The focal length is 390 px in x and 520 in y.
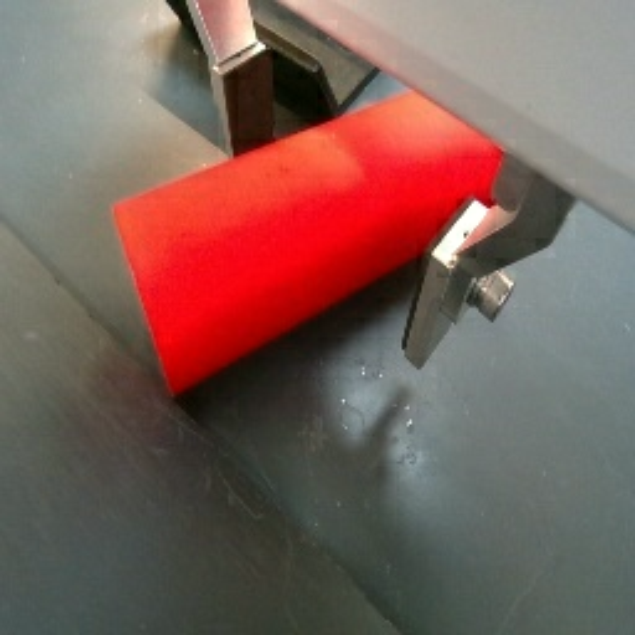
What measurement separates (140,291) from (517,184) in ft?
0.322

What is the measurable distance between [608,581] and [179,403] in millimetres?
152

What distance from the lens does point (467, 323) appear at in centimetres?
16.6

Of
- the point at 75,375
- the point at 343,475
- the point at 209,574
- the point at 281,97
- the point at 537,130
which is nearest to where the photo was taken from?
the point at 537,130

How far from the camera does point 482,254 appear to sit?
105 mm

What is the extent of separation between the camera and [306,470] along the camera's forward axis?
0.134 meters

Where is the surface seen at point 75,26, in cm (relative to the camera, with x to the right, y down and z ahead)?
(-14.3, -13.4, 23.4)

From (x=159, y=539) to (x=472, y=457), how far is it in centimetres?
10.7

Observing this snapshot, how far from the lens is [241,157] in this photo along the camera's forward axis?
130 mm

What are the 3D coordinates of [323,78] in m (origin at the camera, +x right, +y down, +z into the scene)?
(0.006, -0.085, 0.184)

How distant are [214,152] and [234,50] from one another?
5.5 cm

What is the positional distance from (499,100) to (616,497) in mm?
133

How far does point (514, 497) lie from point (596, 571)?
0.094 ft

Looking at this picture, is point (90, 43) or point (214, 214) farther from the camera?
point (90, 43)

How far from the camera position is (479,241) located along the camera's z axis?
0.103m

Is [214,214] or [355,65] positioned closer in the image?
[214,214]

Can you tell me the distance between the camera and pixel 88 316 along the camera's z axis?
136 millimetres

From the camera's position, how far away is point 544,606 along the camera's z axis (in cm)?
12.2

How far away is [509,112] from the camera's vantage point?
0.209 feet

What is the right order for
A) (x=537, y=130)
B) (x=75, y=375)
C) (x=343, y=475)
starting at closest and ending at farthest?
1. (x=537, y=130)
2. (x=75, y=375)
3. (x=343, y=475)

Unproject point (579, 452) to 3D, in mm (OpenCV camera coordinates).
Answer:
(102, 38, 145)

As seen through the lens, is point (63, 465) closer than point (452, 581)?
Yes

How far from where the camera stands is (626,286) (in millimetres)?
183
